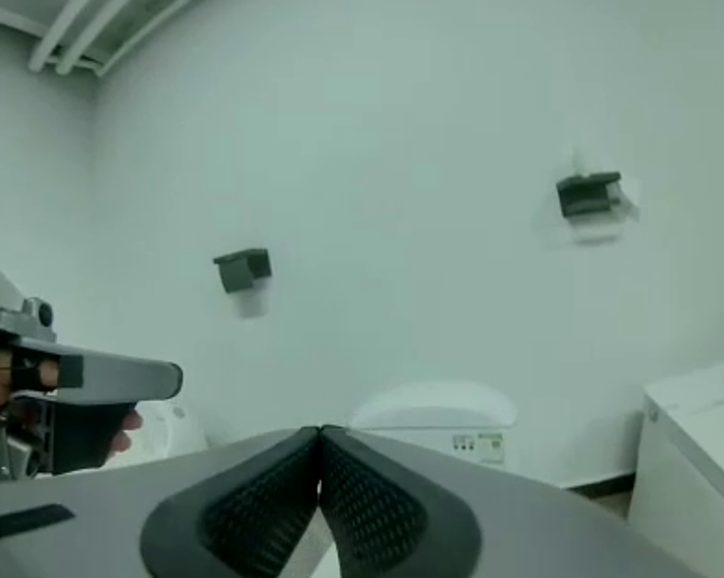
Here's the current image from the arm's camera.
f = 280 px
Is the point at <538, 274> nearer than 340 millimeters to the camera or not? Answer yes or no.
No
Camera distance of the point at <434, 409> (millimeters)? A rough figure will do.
568 millimeters
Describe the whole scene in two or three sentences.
The view looks past a grey gripper with black textured fingertips toward a large, pale wall that carries two dark, box-like fixtures. A rounded white object with a small panel stands behind the gripper, and a white boxy object is at the right. At the left, someone's fingers hold a grey and black device, and white pipes run near the ceiling above.
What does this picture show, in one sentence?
A gripper with dark textured fingertips points toward a pale wall with two dark fixtures on it, while a hand holds another gripper-like device at the left.
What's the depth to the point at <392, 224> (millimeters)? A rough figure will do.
842 millimeters
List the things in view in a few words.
gripper fingers, handheld device, human fingers, two dark wall fixtures, rounded white object, white boxy object, pipes, wall
